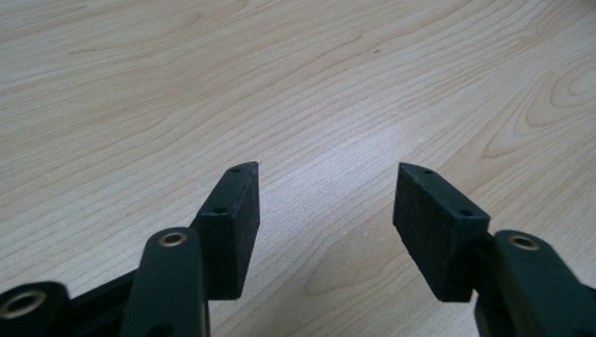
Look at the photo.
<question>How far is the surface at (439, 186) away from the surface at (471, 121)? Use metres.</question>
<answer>0.135</answer>
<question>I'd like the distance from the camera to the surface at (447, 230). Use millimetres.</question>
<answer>72</answer>
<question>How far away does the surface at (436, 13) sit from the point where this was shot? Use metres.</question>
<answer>0.260</answer>
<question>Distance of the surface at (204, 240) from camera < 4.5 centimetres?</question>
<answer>No.</answer>
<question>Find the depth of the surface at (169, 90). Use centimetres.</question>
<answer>19.9</answer>
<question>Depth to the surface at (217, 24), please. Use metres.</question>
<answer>0.241</answer>
